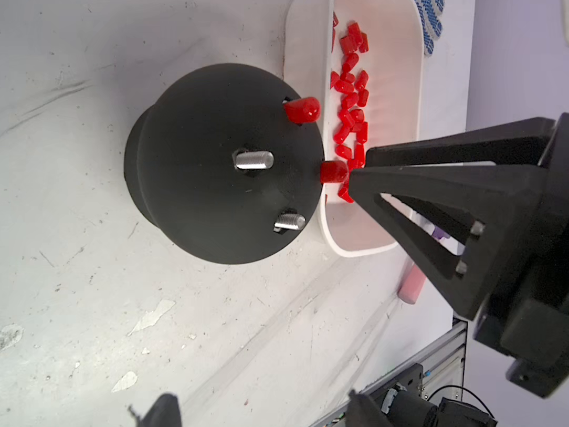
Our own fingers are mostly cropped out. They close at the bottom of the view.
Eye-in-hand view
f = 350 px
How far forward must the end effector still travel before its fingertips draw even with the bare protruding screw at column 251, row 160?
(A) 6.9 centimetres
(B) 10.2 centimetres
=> (B) 10.2 centimetres
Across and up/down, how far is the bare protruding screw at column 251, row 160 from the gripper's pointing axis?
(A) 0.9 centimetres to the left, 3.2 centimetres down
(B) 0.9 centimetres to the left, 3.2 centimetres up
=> (B) 0.9 centimetres to the left, 3.2 centimetres up
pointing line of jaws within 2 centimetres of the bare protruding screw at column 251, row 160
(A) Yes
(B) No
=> (B) No
